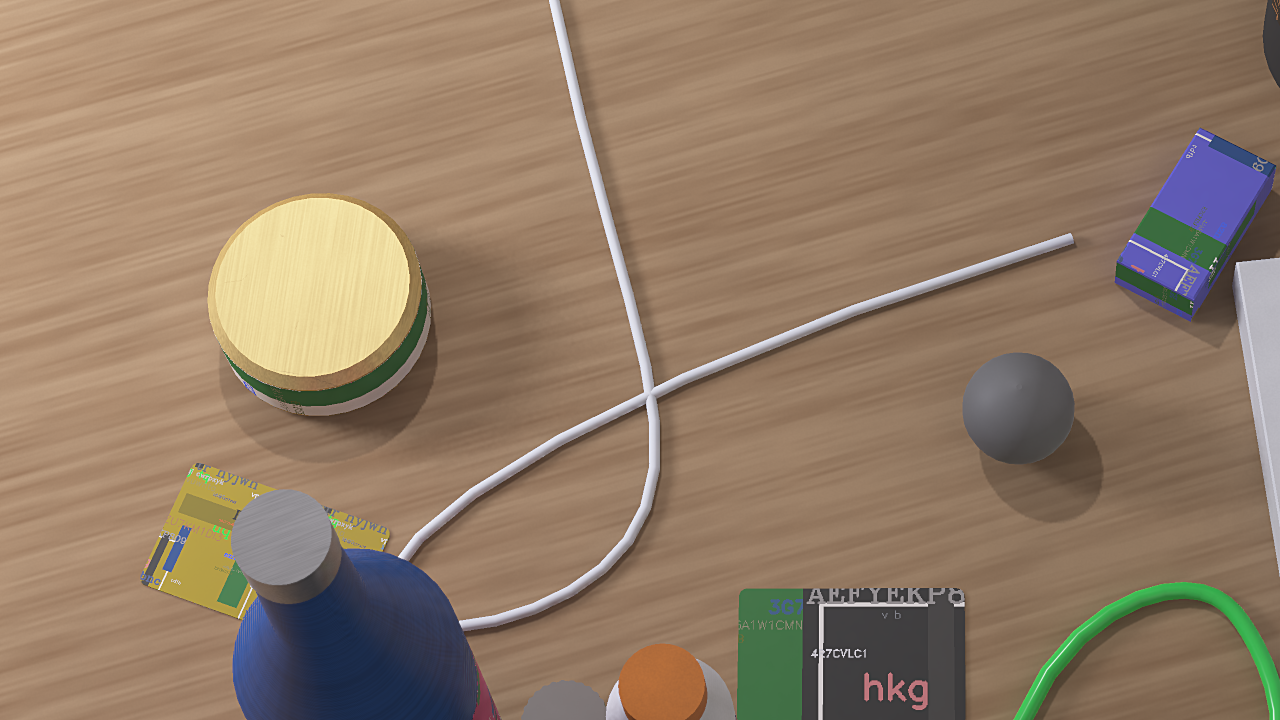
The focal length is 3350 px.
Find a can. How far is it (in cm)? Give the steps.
Position in the image: (320, 304)
Edges: (271, 205), (370, 403)
Size in pixels = sqrt((370 - 271)**2 + (403 - 205)**2) = 221 px
Real size ~ 8.9 cm
Depth = focal length * real size / size in pixels = 3350 * 8.9 / 221 = 134.9 cm
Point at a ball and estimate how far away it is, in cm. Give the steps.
Position in the image: (1018, 408)
Edges: (978, 447), (1057, 368)
Size in pixels = sqrt((1057 - 978)**2 + (447 - 368)**2) = 112 px
Real size ~ 4.2 cm
Depth = focal length * real size / size in pixels = 3350 * 4.2 / 112 = 125.6 cm
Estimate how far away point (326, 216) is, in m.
1.324
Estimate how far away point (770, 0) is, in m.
1.384
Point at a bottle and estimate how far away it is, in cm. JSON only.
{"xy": [343, 627], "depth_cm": 102.6}
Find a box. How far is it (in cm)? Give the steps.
Position in the image: (1195, 224)
Edges: (1148, 299), (1240, 148)
Size in pixels = sqrt((1240 - 1148)**2 + (299 - 148)**2) = 177 px
Real size ~ 7.0 cm
Depth = focal length * real size / size in pixels = 3350 * 7.0 / 177 = 132.5 cm
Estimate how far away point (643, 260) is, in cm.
134.3
